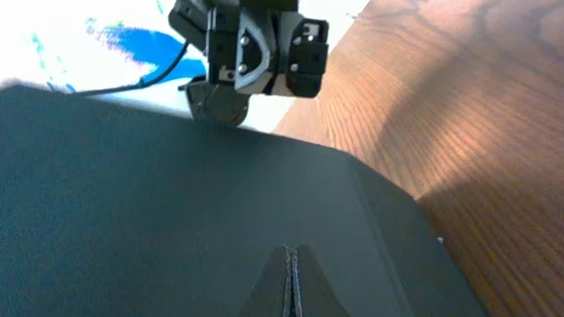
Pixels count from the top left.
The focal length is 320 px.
camera depth of pixel (120, 68):
0.999 m.
distance camera to pixel (158, 13):
0.959 m.
range to pixel (522, 76):
0.254 m.
